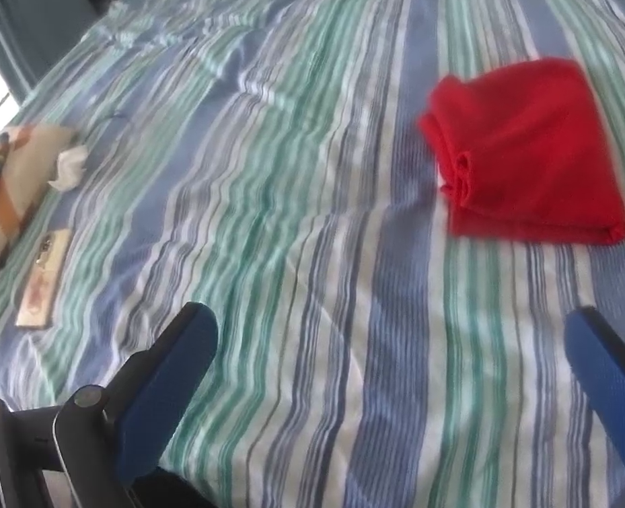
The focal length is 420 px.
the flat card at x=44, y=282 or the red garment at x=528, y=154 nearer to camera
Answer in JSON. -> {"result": "red garment"}
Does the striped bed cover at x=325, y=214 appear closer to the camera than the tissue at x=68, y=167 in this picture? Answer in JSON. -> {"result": true}
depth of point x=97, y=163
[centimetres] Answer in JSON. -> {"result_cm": 58.5}
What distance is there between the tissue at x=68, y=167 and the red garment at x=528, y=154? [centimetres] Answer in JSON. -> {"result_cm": 62.1}
